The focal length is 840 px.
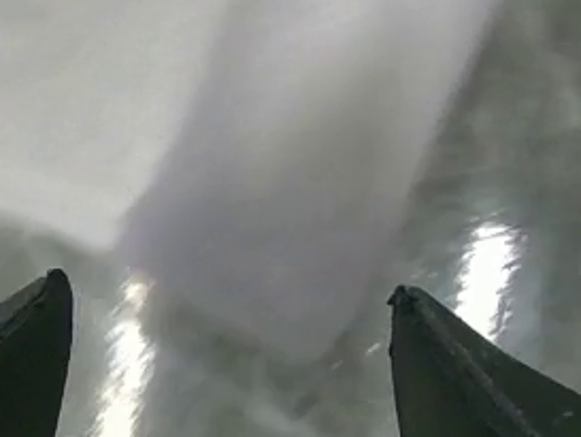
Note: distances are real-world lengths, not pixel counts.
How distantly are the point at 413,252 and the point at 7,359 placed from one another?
0.442 feet

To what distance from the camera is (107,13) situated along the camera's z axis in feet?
0.73

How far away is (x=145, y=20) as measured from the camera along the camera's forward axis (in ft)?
0.73

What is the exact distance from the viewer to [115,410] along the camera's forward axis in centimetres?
23.2

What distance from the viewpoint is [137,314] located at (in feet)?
0.75

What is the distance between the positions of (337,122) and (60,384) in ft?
0.36

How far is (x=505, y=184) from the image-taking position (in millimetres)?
224

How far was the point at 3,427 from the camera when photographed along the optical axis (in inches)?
4.38

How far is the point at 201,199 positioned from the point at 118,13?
55 millimetres

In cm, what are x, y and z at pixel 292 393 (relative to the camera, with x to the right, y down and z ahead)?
(0.0, 4.8, 23.0)

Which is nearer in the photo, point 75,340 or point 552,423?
point 552,423

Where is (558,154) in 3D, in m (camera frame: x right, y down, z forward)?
(0.071, -0.017, 0.223)

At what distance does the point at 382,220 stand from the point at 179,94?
6.4 centimetres

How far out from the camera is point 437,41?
0.706 feet

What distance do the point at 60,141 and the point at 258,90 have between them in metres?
0.06

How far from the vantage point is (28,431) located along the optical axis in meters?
0.12

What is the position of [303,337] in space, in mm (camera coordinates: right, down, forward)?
(3, 32, 229)

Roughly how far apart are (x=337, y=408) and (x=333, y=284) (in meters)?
0.03

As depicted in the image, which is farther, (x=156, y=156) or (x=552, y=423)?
(x=156, y=156)

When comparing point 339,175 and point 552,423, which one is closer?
point 552,423

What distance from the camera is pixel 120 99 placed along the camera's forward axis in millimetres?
224
